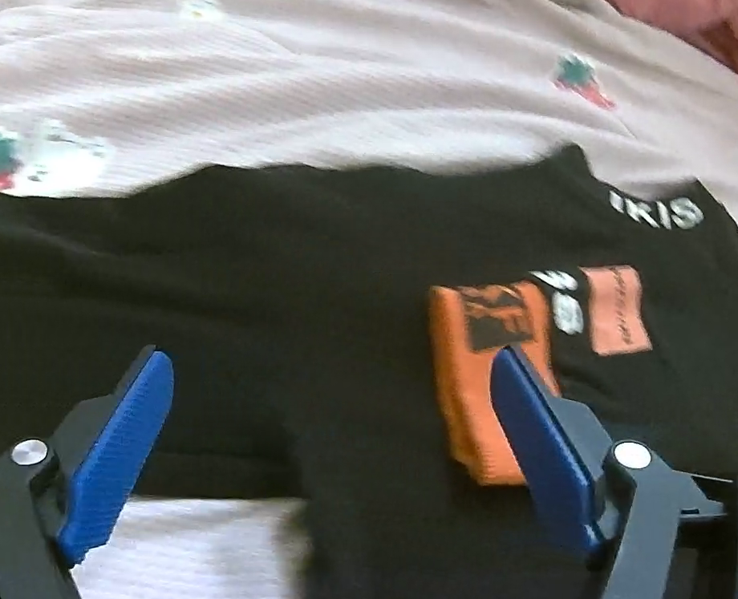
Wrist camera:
Q1. From this vantage point, how far off is the surface at (x=174, y=226)? (Unit: cm) Leave out the unit.
A1. 20.1

Q2. the surface at (x=227, y=140) or the surface at (x=535, y=20) nearer to camera
A2. surface at (x=227, y=140)

Q3. In three-dimensional space, how far apart are the surface at (x=535, y=20) and the surface at (x=227, y=140)? (Unit: cm) Leave out the unit.
A3. 31.8

Q4. How far does the surface at (x=720, y=135) lie from the point of view of this shot? (Unit: cm) Leave out the unit.
A4. 39.4

Q5. How far is the surface at (x=427, y=172) to the surface at (x=310, y=218)? (Unit: cm) Leave out the unit.
A5. 8.2

Q6. Looking at this photo, would you say the surface at (x=427, y=172) is nearer to the camera than the surface at (x=110, y=196)?
A6. no

Q7. What's the spatial distance between the surface at (x=720, y=135) and the surface at (x=174, y=226)? (Unit: cm) Leave out the unit.
A7. 50.6

